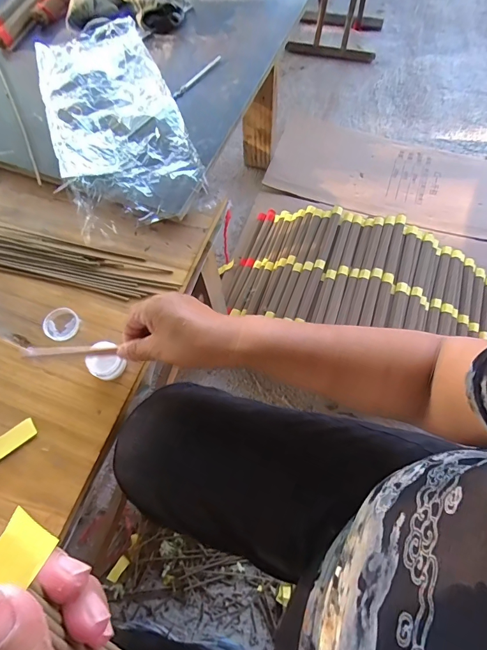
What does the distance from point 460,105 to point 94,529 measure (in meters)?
1.52

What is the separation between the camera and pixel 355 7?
1286 millimetres

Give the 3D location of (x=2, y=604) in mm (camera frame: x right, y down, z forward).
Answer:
(-63, 73, 95)

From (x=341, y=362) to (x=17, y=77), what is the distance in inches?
26.58

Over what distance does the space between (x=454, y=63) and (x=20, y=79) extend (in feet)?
4.49

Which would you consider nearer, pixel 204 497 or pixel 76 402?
pixel 204 497

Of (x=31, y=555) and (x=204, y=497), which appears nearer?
(x=31, y=555)

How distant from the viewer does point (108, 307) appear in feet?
1.39

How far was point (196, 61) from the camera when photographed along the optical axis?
0.58 metres

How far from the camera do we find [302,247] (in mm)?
813

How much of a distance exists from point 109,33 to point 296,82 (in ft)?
2.84

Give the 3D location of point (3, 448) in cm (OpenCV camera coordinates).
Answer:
(-23.6, 12.1, 36.0)

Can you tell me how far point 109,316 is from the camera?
0.42m

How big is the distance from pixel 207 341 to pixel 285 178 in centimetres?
82.1

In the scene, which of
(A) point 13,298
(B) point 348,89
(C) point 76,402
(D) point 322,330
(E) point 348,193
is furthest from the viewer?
(B) point 348,89

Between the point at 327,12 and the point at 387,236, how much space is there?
3.596 feet

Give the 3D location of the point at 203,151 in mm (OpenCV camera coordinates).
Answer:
(-53, -232, 488)

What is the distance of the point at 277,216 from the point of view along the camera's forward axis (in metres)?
0.95

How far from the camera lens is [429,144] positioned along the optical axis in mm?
1088

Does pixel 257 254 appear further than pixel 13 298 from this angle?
Yes

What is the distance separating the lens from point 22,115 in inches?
21.26

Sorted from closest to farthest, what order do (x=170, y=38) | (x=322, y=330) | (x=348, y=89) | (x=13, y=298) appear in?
1. (x=322, y=330)
2. (x=13, y=298)
3. (x=170, y=38)
4. (x=348, y=89)

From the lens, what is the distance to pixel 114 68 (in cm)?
53.5
